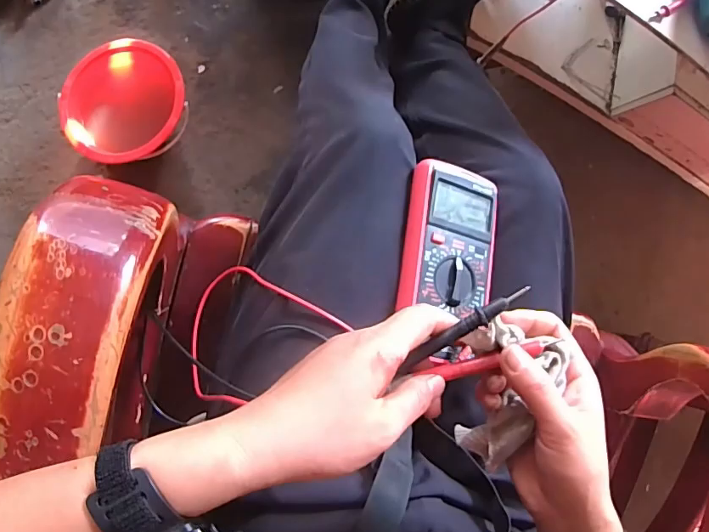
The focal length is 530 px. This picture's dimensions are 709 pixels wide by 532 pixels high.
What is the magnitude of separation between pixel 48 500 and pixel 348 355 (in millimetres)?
167

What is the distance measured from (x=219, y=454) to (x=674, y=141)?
40.22 inches

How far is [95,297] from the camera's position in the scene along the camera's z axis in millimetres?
268

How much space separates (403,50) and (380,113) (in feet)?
1.345

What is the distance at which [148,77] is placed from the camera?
2.366 feet

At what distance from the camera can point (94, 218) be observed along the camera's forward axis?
0.985 ft

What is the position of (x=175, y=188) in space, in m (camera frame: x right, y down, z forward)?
(-0.288, -0.126, 0.808)

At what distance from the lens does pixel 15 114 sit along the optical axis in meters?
0.758

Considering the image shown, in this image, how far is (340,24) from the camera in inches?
25.96

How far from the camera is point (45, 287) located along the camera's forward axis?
0.847 ft

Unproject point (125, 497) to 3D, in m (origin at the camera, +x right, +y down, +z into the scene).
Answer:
(-0.102, 0.104, 0.204)

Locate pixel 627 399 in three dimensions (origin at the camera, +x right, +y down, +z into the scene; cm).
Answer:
(33.6, 16.1, 56.5)

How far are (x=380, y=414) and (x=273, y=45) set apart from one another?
2.529 feet

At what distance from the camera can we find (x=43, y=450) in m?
0.243

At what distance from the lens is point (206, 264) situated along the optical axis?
1.713 feet

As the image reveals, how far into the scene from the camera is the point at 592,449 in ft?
0.891
